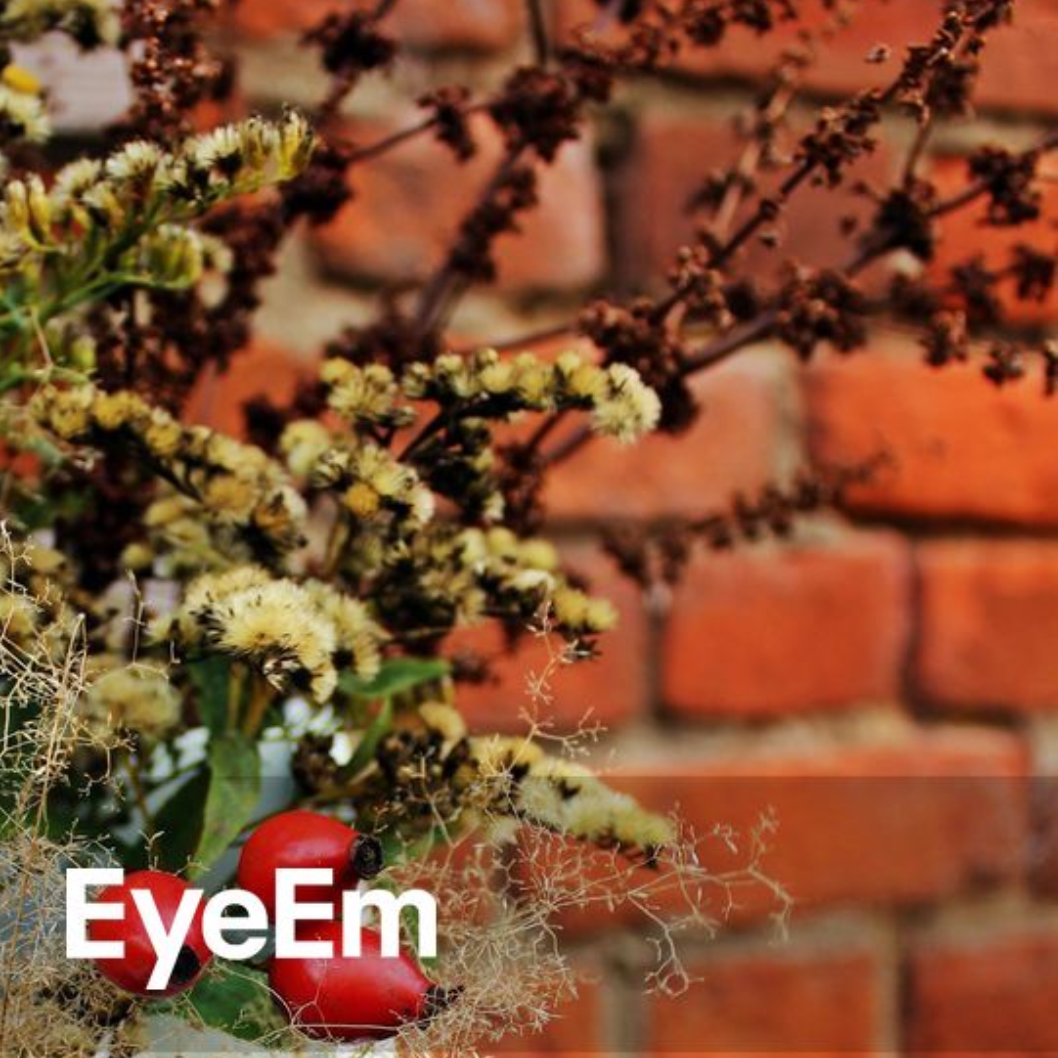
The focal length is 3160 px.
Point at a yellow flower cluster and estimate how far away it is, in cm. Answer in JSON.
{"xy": [280, 628], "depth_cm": 57.6}
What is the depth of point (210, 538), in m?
0.646
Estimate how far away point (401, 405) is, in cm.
64.7
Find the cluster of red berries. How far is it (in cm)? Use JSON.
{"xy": [306, 974], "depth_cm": 57.1}
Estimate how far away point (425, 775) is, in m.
0.634
